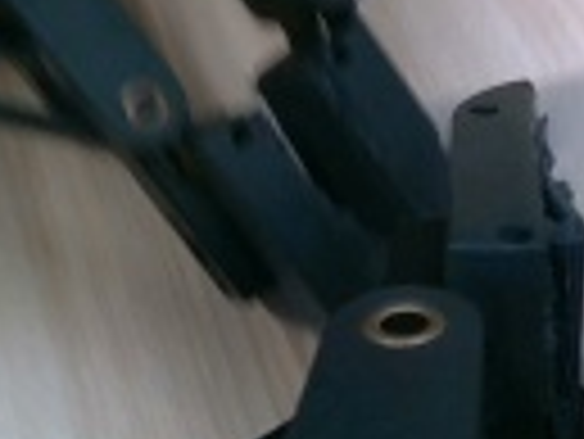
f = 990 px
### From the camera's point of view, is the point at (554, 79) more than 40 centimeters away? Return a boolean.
false

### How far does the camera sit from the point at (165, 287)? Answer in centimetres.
The camera is 16.7 centimeters from the point at (165, 287).

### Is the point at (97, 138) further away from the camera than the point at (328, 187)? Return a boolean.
false

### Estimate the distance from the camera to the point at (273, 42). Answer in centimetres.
The camera is 18.7 centimeters from the point at (273, 42).

